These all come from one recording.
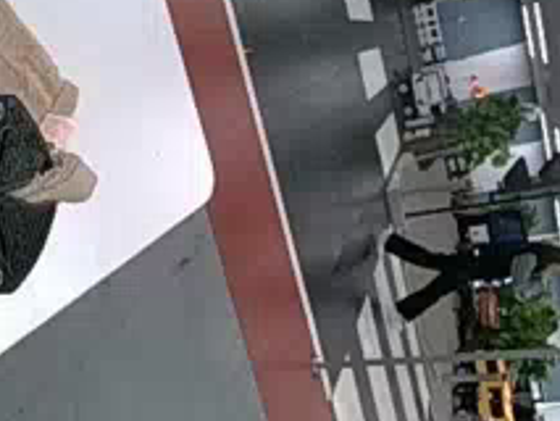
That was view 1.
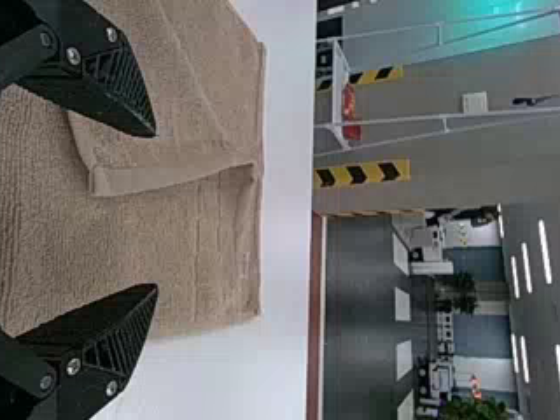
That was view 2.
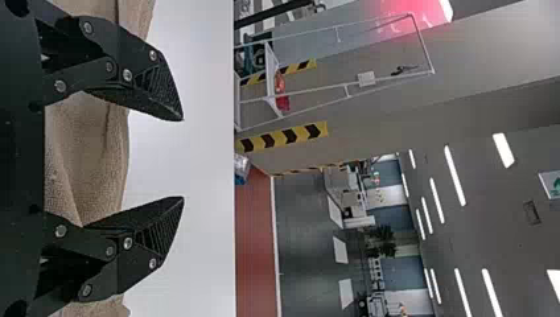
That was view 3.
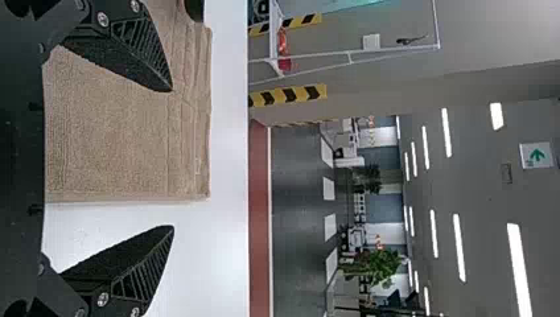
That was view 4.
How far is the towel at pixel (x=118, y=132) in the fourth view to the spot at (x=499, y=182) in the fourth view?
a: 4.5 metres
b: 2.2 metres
a: 4.5 metres
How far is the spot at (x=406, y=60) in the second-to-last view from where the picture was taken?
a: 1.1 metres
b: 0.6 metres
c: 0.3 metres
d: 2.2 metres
d: 2.2 metres
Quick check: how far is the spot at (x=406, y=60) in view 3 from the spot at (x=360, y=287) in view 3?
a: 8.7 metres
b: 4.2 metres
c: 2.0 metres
a: 8.7 metres
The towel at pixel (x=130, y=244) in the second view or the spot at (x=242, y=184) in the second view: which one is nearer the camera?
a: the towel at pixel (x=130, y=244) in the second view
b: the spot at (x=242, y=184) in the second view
a: the towel at pixel (x=130, y=244) in the second view
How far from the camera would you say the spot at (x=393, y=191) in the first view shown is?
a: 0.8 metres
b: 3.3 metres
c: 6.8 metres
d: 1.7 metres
c: 6.8 metres
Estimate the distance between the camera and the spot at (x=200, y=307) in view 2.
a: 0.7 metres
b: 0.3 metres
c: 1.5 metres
b: 0.3 metres
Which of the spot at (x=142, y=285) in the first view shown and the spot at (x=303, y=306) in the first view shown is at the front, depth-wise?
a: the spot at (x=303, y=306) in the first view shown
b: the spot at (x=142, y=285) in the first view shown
b: the spot at (x=142, y=285) in the first view shown
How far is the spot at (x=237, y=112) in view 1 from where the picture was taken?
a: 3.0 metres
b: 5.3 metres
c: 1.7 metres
a: 3.0 metres
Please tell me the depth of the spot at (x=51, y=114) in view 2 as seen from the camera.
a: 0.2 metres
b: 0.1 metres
a: 0.2 metres
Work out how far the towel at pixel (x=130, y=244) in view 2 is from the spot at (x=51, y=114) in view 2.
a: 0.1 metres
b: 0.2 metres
a: 0.1 metres
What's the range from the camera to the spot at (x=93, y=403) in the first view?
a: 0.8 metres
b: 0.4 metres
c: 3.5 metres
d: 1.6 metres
d: 1.6 metres
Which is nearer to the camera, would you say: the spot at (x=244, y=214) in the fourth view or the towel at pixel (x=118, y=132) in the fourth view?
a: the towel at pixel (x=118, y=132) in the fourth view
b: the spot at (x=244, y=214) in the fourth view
a: the towel at pixel (x=118, y=132) in the fourth view
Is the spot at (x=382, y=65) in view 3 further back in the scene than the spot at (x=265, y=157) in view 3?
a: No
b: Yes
a: No
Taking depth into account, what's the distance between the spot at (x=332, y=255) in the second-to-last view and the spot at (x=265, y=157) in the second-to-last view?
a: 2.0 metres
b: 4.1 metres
b: 4.1 metres
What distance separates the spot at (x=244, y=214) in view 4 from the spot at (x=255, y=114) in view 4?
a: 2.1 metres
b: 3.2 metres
a: 2.1 metres
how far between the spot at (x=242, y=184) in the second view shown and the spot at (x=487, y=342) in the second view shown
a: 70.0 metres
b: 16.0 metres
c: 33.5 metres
b: 16.0 metres
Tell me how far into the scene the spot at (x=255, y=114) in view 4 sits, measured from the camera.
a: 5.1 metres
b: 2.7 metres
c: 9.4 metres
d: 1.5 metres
b: 2.7 metres
